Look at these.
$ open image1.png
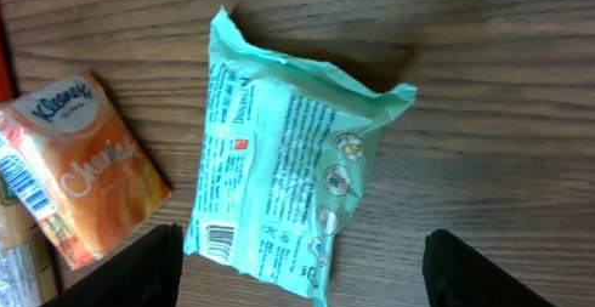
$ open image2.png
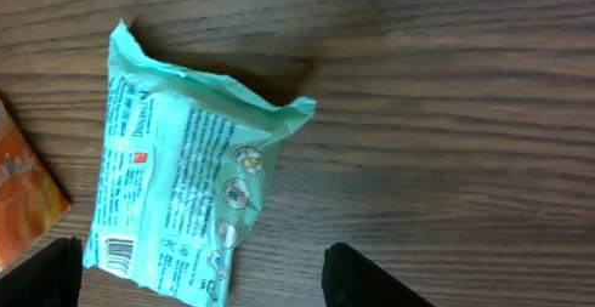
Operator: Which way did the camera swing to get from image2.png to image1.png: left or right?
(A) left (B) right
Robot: A
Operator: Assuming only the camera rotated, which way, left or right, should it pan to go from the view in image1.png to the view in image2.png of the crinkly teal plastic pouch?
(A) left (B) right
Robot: B
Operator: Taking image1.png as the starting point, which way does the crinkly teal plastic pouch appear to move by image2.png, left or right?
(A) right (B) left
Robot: B
